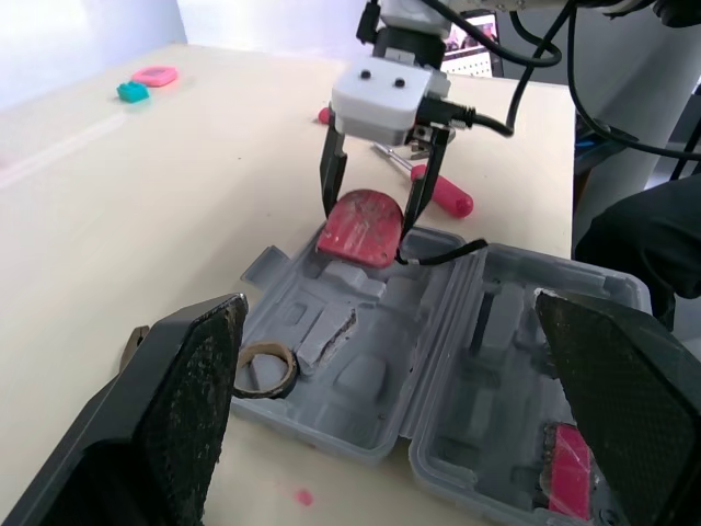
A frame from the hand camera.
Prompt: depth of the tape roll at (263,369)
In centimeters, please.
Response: 25.7cm

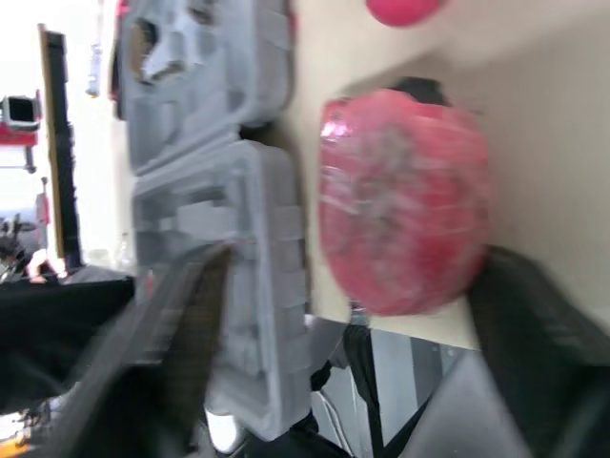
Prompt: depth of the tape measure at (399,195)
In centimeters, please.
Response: 8.1cm

